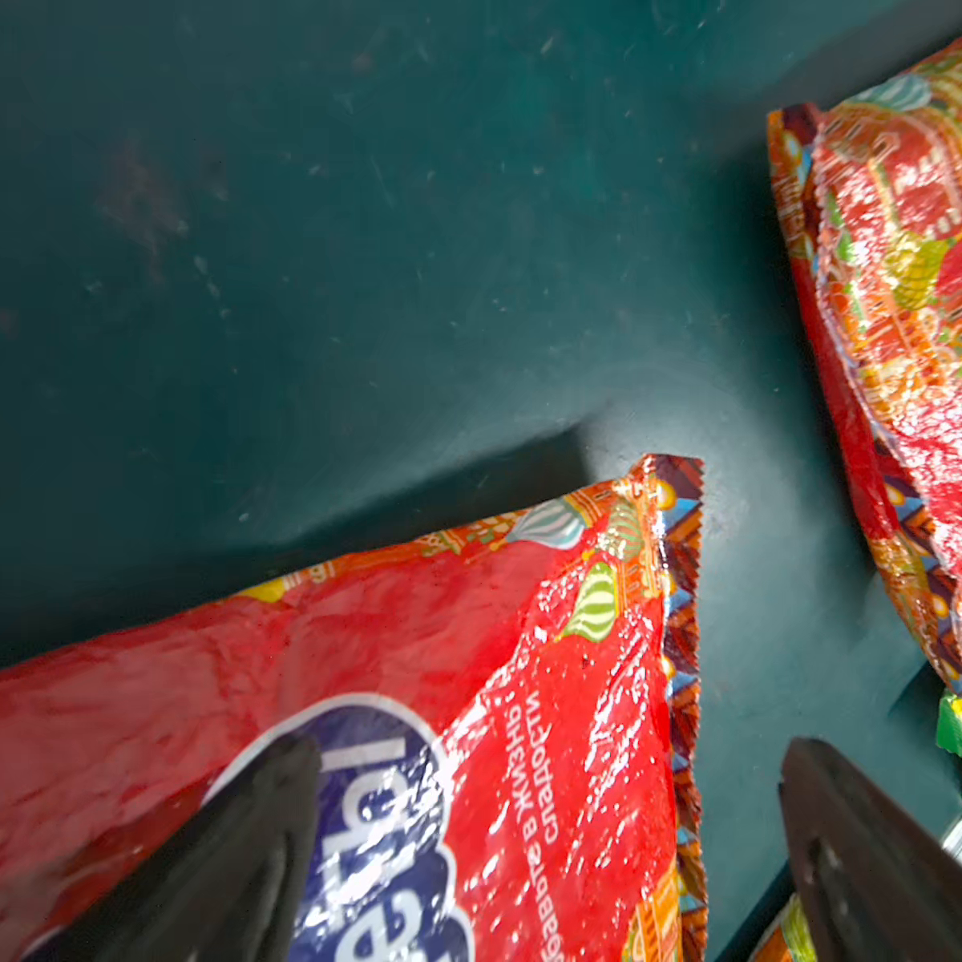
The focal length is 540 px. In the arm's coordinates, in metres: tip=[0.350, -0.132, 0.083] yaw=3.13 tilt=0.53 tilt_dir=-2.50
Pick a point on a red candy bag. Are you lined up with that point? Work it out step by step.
Red candy bag: at (482, 663)
Where the gripper would land: (497, 687)
Error right in the picture ≈ -0.002 m
Error up in the picture ≈ 0.005 m
Picture right, in the arm's axes = (cos(yaw), sin(yaw)) = (cos(3.13), sin(3.13)) = (-1.000, 0.012)
Picture up, in the arm's axes = (-sin(yaw), cos(yaw)) = (-0.012, -1.000)
Move = error right × picture right + error up × picture up = -0.002 × (-1.000, 0.012) + 0.005 × (-0.012, -1.000) = (0.002, -0.005) m
New position = tip + move = (0.350, -0.132) + (0.002, -0.005) = (0.352, -0.137) m
Length of the move = √(0.002² + (-0.005)²) = 0.005 m
Lined up (within 0.02 m)? 0.005 < 0.02, so yes
